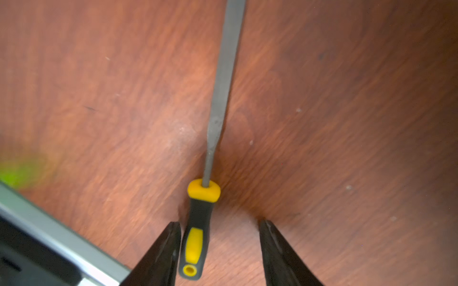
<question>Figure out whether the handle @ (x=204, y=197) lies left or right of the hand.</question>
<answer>Left</answer>
